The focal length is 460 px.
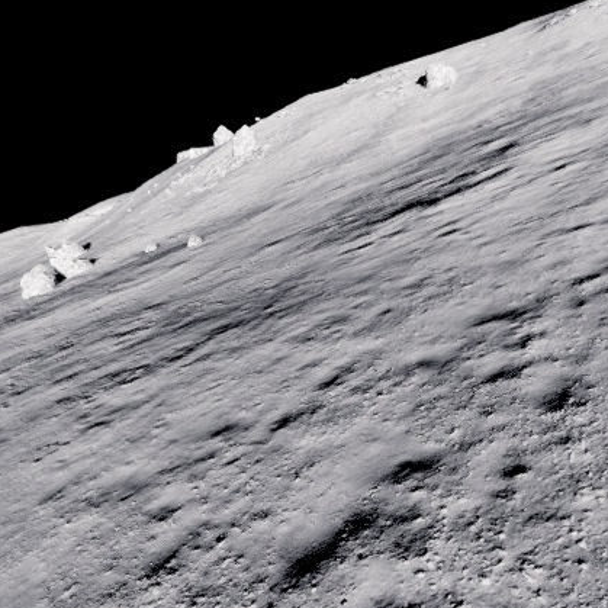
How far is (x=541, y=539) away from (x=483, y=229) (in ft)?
34.3

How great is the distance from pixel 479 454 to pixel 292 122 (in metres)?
59.1

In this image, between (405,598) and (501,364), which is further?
(501,364)

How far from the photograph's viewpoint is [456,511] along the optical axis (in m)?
5.29

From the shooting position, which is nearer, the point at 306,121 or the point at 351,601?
the point at 351,601

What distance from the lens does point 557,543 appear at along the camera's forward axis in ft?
14.8

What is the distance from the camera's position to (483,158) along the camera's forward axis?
22.5 m

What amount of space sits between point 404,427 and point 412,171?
22.3 metres

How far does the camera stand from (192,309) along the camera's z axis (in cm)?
1795

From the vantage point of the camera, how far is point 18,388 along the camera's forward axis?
56.6 feet

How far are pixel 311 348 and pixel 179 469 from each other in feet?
12.8

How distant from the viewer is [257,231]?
28.8m

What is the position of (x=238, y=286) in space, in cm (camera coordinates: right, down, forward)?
(-255, -69, 1845)

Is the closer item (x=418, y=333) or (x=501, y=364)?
(x=501, y=364)

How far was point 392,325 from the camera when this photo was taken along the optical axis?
10248mm

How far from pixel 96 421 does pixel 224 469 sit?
5.45m

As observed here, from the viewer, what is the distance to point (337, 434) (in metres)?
7.47

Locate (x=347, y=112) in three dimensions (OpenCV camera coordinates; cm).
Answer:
(510, -2208, 5337)

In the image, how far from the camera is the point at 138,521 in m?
7.44

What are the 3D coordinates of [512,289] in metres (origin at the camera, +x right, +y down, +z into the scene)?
(4.43, -0.31, 9.65)

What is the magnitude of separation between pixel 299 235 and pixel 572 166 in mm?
11920

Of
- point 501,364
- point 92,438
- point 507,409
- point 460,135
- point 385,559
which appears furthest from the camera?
point 460,135

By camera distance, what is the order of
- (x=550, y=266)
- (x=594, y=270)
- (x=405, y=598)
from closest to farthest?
(x=405, y=598) < (x=594, y=270) < (x=550, y=266)
